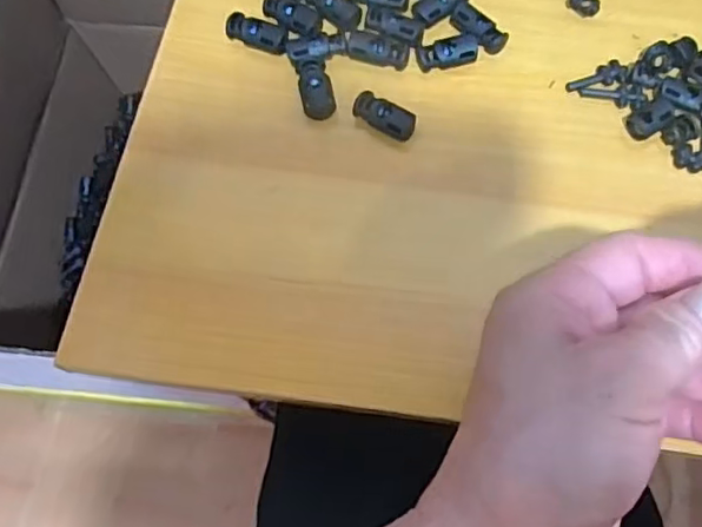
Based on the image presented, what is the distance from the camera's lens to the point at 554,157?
295mm

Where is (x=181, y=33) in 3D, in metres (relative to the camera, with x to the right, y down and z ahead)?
(-0.076, -0.105, 0.332)

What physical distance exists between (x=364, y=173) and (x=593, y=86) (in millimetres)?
112

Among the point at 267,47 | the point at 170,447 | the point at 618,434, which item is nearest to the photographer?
the point at 618,434

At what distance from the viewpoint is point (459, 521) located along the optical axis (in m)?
0.175

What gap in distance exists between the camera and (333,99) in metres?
0.310

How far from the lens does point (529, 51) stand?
314 millimetres

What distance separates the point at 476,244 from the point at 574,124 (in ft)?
0.243

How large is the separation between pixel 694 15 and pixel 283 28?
195 mm

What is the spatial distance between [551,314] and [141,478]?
677mm

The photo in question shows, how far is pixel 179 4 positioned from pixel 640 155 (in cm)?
22.4

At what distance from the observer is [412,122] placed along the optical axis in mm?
304

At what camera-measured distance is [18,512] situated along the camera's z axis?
78.0 centimetres

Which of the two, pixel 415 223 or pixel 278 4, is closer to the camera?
pixel 415 223

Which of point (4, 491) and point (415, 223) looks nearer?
point (415, 223)

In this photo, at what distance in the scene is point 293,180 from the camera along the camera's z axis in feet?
0.999

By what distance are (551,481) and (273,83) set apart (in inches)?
8.79

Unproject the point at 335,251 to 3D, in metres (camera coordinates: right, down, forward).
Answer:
(-0.006, -0.005, 0.292)

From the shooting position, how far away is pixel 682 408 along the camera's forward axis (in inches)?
8.61

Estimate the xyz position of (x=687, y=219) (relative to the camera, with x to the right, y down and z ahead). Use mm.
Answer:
(144, -19, 279)

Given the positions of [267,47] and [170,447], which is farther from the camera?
[170,447]

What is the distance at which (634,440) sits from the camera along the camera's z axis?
0.553ft

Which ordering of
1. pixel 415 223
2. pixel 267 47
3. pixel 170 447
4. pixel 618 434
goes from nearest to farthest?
1. pixel 618 434
2. pixel 415 223
3. pixel 267 47
4. pixel 170 447
